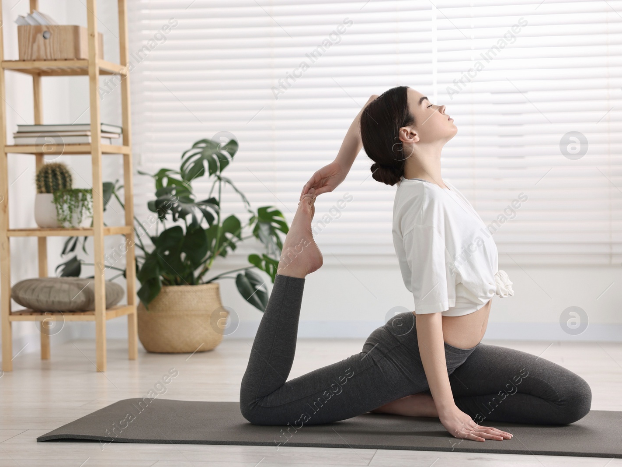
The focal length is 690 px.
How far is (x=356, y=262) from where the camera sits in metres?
3.31

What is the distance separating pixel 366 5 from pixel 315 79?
420mm

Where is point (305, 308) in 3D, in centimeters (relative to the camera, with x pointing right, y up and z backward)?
(-3, -37, -336)

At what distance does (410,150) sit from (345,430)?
2.24 feet

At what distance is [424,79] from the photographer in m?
3.26

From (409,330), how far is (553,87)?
1.96m

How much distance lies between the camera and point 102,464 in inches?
56.4

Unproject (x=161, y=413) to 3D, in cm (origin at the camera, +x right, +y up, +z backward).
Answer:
(-40, -48, -186)

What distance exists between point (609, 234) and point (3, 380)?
2.56 m

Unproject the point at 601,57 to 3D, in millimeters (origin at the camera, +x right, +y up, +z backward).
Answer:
(1304, 789, -3107)

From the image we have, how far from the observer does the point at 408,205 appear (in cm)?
156

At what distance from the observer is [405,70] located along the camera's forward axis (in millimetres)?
3277

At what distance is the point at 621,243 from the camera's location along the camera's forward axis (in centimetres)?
307

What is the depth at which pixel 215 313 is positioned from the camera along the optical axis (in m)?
3.02

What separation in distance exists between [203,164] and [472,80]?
1.31 m

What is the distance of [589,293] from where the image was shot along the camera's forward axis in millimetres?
3107

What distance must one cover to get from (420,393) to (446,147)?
1696 mm

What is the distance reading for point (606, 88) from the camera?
3098 millimetres

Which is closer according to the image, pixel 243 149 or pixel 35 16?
pixel 35 16
